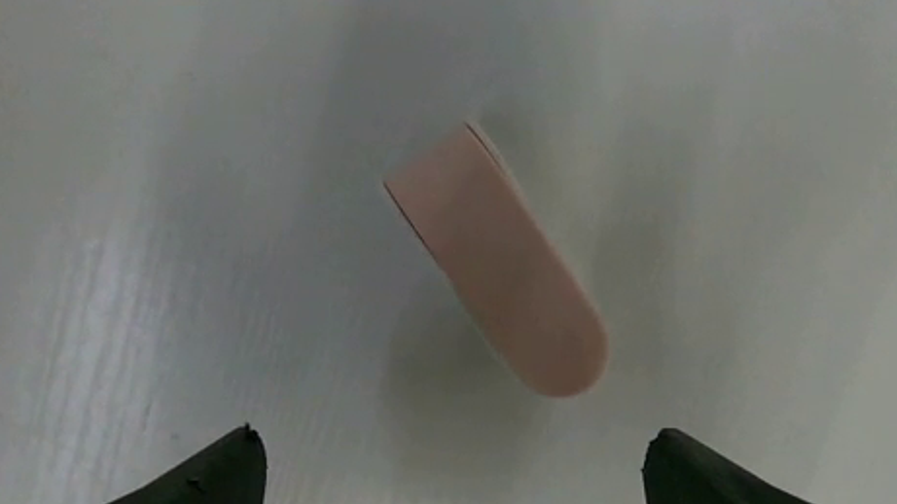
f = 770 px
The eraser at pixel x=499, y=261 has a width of 2.2 centimeters.
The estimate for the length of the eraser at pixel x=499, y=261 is 6.2 centimeters.
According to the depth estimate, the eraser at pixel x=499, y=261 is 16.1 centimeters from the camera.
